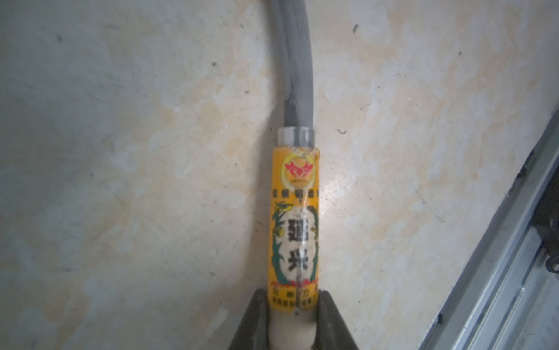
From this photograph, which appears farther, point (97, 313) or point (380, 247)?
point (380, 247)

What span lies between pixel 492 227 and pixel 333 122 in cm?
17.5

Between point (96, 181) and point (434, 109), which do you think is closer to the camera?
point (96, 181)

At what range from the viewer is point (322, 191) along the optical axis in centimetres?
10.2

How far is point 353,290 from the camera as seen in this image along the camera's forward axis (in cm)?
10.9

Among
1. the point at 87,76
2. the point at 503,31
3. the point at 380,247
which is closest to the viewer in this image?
the point at 87,76

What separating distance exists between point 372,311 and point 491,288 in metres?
0.119

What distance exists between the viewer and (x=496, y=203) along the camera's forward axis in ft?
0.491

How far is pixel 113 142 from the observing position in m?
0.075

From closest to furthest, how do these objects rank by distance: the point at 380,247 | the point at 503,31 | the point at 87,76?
the point at 87,76 < the point at 380,247 < the point at 503,31

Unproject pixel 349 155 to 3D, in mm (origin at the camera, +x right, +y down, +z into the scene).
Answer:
(39, -9, 107)

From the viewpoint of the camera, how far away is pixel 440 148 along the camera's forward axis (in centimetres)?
12.9

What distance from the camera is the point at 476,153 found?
140 millimetres

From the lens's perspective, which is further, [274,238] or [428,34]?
[428,34]

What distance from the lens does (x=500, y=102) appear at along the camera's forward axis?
147 mm

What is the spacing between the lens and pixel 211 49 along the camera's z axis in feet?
0.277

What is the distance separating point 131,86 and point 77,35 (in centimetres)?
2.0

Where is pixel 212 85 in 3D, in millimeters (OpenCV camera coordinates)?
(-28, -35, 85)

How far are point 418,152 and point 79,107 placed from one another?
16.6 cm

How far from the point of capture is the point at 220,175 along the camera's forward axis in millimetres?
86

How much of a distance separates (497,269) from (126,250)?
25.1 centimetres

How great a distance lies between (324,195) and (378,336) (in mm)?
93

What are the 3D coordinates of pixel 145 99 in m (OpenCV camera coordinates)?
(-0.051, -0.027, 0.078)
